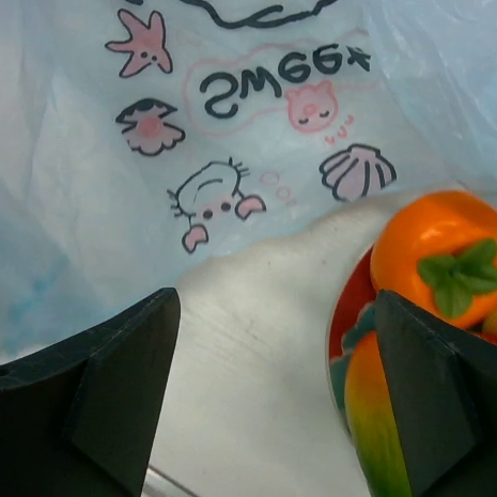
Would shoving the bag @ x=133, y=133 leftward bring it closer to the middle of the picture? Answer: no
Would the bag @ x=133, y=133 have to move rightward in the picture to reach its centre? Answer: yes
